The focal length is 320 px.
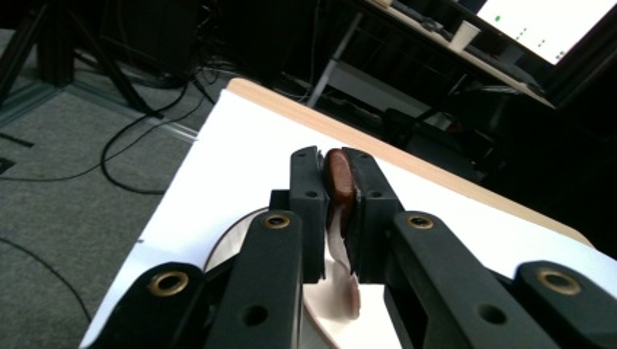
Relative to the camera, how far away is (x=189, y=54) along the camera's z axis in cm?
142.9

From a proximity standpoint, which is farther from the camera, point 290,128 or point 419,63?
point 419,63

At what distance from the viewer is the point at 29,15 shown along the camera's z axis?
96.7cm

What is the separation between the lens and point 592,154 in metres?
1.084

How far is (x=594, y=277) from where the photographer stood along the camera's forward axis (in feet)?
1.574

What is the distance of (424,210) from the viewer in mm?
393

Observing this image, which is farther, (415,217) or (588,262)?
(588,262)

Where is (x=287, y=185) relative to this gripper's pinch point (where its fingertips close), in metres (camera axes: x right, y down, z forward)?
(-0.031, 0.009, 0.206)

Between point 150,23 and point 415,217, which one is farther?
point 150,23

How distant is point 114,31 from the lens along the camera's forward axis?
4.141 ft

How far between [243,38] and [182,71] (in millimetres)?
431

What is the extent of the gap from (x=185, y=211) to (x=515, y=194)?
1.385 meters

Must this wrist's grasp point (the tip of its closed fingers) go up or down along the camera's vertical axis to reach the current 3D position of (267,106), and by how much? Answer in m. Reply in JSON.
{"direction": "up", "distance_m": 0.101}

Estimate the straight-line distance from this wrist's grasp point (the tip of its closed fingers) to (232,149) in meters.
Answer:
0.229

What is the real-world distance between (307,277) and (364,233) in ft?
0.064

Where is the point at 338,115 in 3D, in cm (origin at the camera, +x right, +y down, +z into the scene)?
(19.4, -38.9, 207.5)

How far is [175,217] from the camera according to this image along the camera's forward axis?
0.769 ft

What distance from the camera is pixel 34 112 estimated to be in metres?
1.035

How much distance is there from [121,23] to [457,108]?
4.306 feet

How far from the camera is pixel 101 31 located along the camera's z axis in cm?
124.7

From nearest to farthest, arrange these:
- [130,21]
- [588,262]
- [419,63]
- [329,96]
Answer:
1. [588,262]
2. [130,21]
3. [419,63]
4. [329,96]

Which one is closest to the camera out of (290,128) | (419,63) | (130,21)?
(290,128)

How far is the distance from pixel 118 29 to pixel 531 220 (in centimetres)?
151.9

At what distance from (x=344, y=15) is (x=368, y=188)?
6.049ft

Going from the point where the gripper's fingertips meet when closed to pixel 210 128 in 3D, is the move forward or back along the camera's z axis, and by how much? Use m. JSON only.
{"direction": "forward", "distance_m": 0.218}

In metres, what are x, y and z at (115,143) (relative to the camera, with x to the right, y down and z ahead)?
(-0.677, -0.111, 1.101)

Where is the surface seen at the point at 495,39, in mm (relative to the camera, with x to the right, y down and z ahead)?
(953, -688, 1598)
